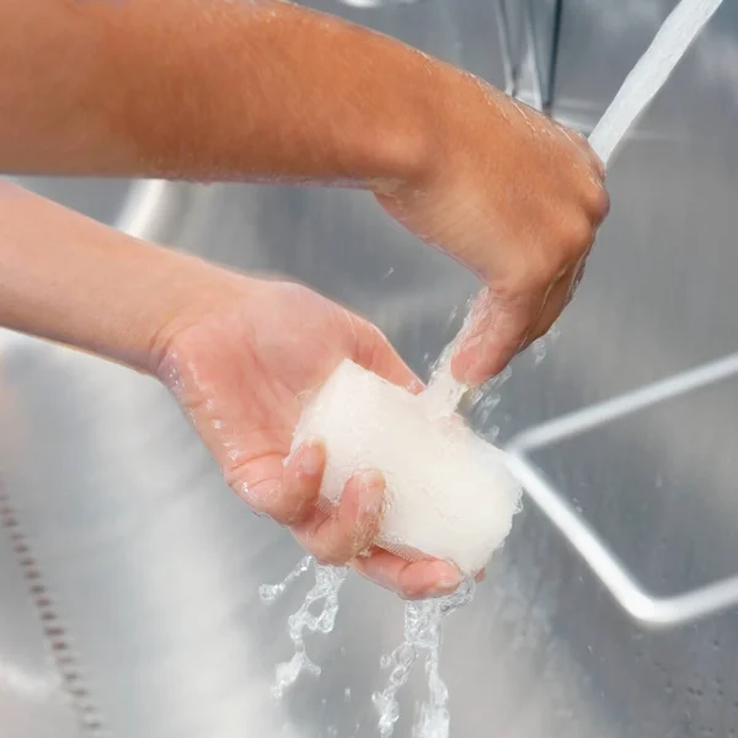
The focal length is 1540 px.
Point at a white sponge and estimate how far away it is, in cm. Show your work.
Pixel: (415, 469)
Edge pixels: (321, 390), (501, 543)
Span in the image = √((501 − 321)² + (543 − 390)²) = 236 px
Actual span ≈ 8.5 cm
Distance = focal length × actual span ÷ span in the image = 1540 × 8.5 ÷ 236 = 55.5 cm
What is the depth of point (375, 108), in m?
0.444
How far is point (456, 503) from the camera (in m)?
0.556
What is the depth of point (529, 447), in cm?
77.7
